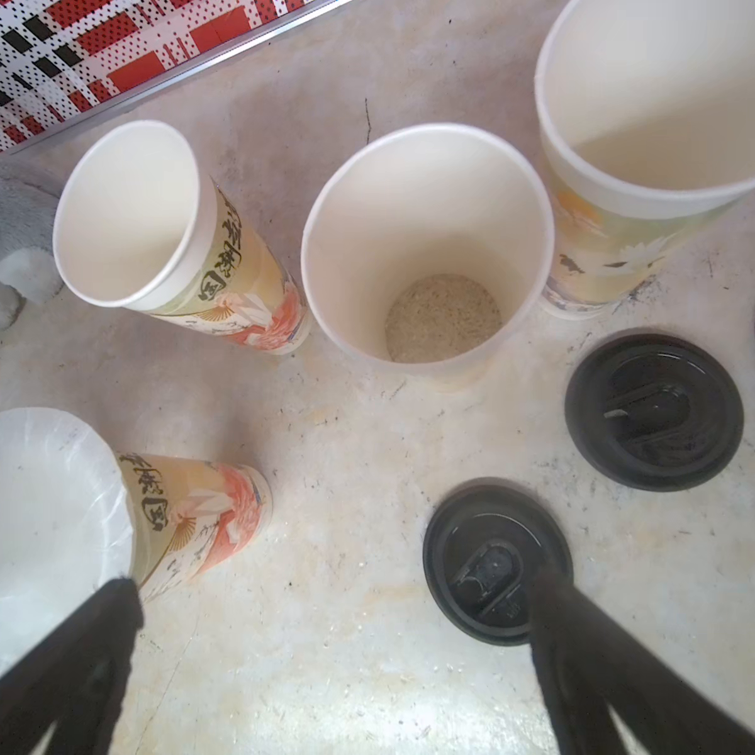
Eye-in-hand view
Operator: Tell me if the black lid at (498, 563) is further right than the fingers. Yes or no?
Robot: yes
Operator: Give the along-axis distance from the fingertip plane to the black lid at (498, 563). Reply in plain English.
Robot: The black lid at (498, 563) is 12.4 centimetres ahead.
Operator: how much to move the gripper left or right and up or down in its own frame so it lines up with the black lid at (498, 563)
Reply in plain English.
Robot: Move 10.4 centimetres to the right and 13.0 centimetres down.
